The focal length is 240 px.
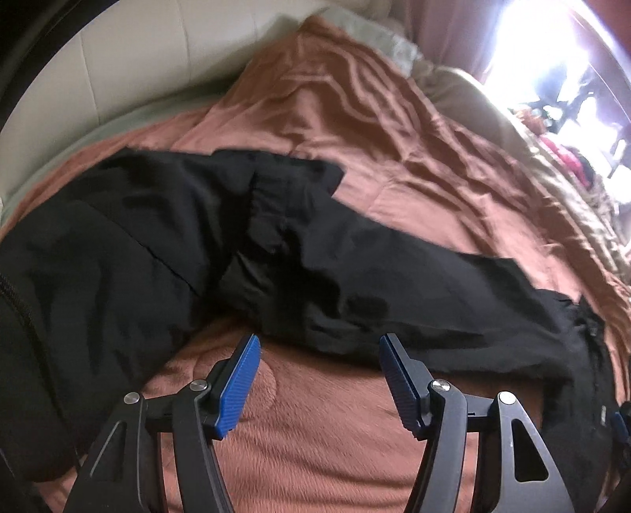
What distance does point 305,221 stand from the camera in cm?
17.1

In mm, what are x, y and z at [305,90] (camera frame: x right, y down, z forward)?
(-22, -330, 348)

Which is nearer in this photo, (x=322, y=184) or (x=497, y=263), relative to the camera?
(x=322, y=184)

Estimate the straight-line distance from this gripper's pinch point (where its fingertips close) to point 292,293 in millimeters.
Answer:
36

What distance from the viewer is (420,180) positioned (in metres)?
0.34

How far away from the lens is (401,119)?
400 mm

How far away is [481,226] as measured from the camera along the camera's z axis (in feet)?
1.03

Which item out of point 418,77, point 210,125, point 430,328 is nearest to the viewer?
point 430,328

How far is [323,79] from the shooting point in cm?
35.4

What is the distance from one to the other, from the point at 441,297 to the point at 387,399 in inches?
4.10

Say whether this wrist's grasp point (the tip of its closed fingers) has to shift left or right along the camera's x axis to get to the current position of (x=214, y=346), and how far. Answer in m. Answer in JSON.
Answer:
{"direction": "left", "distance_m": 0.066}

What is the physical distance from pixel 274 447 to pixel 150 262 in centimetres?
13.5

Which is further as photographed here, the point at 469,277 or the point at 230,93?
the point at 230,93

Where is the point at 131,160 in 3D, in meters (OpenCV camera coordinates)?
(-0.181, -0.108, 0.163)

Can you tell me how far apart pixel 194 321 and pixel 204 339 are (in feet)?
0.04

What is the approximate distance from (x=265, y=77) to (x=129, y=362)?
0.52m

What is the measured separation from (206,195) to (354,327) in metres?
0.15

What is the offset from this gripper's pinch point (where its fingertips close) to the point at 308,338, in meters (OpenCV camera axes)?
(-0.006, 0.009, 0.023)

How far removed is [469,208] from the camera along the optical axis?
33.5 centimetres

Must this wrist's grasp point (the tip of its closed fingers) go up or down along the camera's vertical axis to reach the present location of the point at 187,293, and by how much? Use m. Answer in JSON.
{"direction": "up", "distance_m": 0.022}

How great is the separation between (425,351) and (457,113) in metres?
0.76

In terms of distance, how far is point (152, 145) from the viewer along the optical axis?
266 mm

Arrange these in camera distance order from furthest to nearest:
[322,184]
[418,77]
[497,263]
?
[418,77], [497,263], [322,184]

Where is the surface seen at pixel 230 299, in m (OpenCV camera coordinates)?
(-0.055, 0.018, 0.145)

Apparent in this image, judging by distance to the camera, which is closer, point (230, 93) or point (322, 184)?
point (322, 184)

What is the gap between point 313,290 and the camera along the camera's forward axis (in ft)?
0.53

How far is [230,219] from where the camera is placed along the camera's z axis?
0.536 ft
